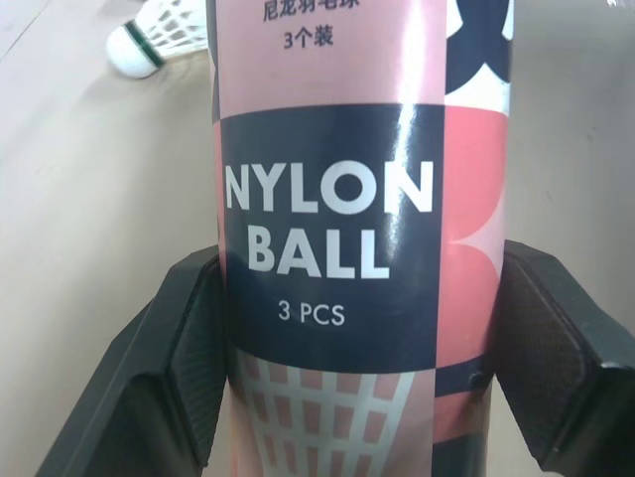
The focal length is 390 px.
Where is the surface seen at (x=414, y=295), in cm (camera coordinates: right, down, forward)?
(1.5, 0.9, 6.3)

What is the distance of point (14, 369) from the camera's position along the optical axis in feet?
0.47

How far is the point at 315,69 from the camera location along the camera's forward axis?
0.06 metres

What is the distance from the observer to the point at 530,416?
69 millimetres

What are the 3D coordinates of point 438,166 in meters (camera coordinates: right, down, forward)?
(0.019, -0.011, 0.062)

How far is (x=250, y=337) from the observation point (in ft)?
0.23

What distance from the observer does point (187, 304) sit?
69 millimetres

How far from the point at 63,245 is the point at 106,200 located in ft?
0.09

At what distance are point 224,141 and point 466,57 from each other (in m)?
0.04

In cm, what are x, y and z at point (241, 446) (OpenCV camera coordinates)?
(-1.6, 4.3, 8.1)

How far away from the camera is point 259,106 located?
65mm

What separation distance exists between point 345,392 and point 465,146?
45 mm

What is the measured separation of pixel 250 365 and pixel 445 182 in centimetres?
4.7

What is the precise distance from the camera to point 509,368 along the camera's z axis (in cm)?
7.5

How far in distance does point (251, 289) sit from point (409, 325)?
0.090ft

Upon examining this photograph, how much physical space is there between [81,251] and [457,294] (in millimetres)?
164

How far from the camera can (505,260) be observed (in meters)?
0.08

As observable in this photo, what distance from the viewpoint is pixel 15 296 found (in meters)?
0.16
